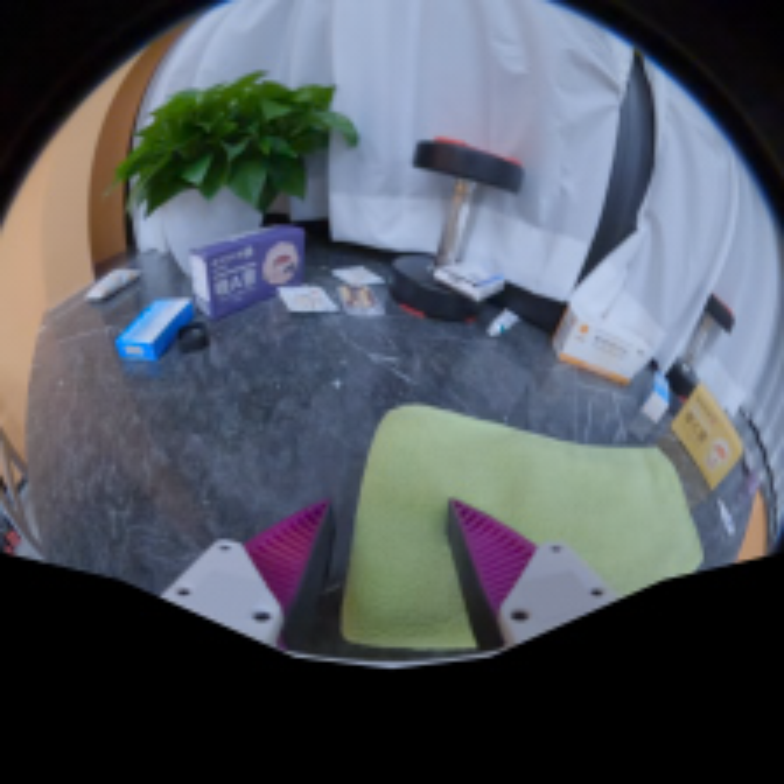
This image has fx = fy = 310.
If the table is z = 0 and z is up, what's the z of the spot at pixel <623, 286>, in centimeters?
Its height is 14.4 cm.
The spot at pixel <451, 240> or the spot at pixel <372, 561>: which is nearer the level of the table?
The spot at pixel <372, 561> is lower.
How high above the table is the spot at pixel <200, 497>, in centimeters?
Its height is 0.0 cm.
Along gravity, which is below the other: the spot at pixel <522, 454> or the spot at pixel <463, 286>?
It's the spot at pixel <522, 454>.
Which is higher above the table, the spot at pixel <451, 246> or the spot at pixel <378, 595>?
The spot at pixel <451, 246> is higher.
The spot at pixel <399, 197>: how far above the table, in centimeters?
Its height is 14.8 cm.
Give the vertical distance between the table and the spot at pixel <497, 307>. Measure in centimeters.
It's 0.0 cm up.
